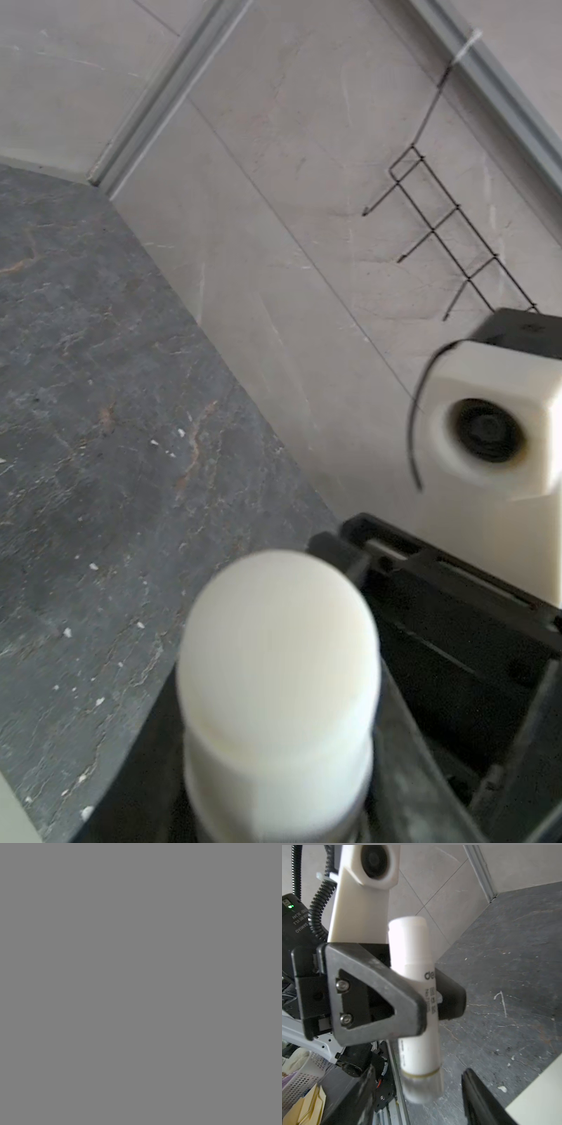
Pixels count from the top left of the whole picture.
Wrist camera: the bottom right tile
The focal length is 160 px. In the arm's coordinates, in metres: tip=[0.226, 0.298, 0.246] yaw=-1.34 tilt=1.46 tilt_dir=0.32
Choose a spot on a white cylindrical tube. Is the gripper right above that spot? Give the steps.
White cylindrical tube: pixel (416, 981)
Where the gripper would land: (417, 1074)
Gap right in the image: about 0.031 m
Gap up in the image: about 0.017 m
Image right, in the arm's axes = (cos(yaw), sin(yaw)) = (cos(-1.34), sin(-1.34)) = (0.229, -0.973)
Image up, in the arm's axes = (-sin(yaw), cos(yaw)) = (0.973, 0.229)
Move = gap right * image right + gap up * image up = 0.031 * (0.229, -0.973) + 0.017 * (0.973, 0.229) = (0.024, -0.026) m
New position = tip + move = (0.226, 0.298) + (0.024, -0.026) = (0.250, 0.272) m
Length of the move = sqrt(0.024^2 + (-0.026)^2) = 0.035 m
Lined up (within 0.02 m)? 0.035 >= 0.02, so no
